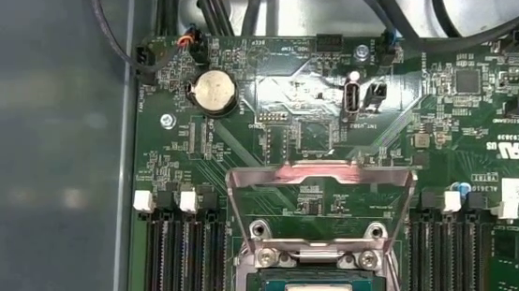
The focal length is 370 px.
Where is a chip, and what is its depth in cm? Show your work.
Location: (467, 78)
Opposite edges: (455, 81), (480, 81)
Size in the image = 480 - 455 = 25 px
True size ≈ 1.2 cm
Distance = focal length · true size / size in the image = 370 · 1.2 / 25 = 17.8 cm
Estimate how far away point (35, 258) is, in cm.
12.1
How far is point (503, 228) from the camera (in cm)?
15.8
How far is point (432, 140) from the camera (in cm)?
17.9
